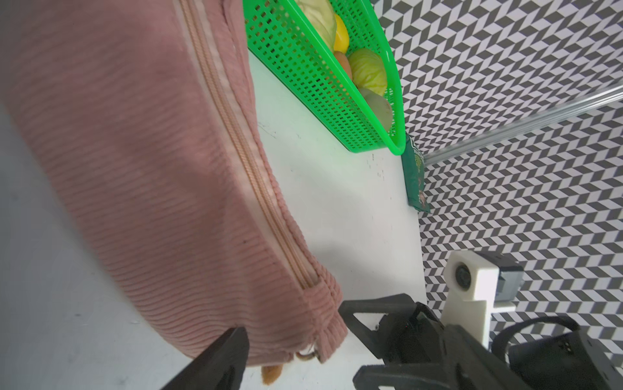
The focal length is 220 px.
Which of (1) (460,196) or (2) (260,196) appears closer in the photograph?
(2) (260,196)

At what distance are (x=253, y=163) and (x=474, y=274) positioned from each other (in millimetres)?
177

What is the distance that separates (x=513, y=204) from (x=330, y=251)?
2.281 ft

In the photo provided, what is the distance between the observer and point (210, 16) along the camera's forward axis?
0.120 m

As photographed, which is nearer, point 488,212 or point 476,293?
point 476,293

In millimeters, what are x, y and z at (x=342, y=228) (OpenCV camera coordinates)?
(38, 44, 380)

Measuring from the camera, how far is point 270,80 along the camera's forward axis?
308 mm

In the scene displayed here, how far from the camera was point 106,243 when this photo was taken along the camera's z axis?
0.129 metres

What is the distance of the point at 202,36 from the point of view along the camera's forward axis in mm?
117

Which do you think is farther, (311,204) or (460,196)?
(460,196)

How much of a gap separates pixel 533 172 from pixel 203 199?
92.3 cm

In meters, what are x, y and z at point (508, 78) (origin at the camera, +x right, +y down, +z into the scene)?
(0.504, -0.310, 0.583)

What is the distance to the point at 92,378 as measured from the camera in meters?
0.135

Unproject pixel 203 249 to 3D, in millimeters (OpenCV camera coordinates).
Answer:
(-68, 26, 126)

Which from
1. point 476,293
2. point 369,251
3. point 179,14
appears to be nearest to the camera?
point 179,14

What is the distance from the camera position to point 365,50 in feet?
1.337

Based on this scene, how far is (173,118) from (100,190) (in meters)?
0.059

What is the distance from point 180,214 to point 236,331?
0.072 meters

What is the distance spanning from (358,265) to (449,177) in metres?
0.629

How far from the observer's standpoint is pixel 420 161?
2.626 ft

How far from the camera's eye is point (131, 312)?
0.504 feet

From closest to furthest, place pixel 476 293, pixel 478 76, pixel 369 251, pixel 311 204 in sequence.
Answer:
pixel 476 293, pixel 311 204, pixel 369 251, pixel 478 76

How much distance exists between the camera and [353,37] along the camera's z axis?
430 mm
